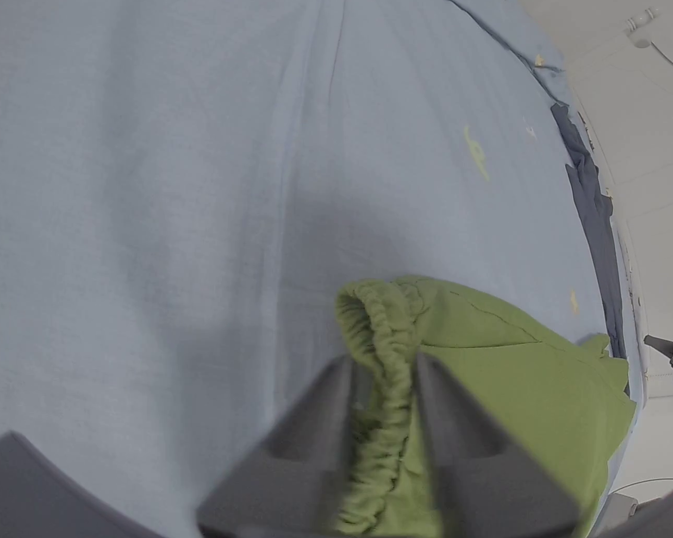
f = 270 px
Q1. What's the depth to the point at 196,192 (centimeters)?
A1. 9

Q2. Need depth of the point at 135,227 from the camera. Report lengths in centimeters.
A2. 8

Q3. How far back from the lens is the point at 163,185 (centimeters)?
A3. 9

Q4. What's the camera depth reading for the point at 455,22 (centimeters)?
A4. 25

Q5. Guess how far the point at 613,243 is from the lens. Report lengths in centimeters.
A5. 46

